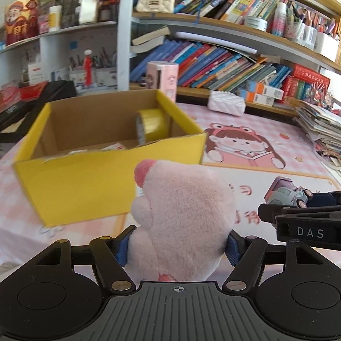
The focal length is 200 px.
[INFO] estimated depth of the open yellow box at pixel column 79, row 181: 8.4 inches
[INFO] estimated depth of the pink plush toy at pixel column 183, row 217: 4.4 inches
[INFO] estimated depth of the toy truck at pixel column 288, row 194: 7.0 inches
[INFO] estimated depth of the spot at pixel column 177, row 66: 17.9 inches
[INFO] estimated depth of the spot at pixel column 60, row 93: 24.1 inches
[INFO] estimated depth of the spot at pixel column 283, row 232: 5.2 inches
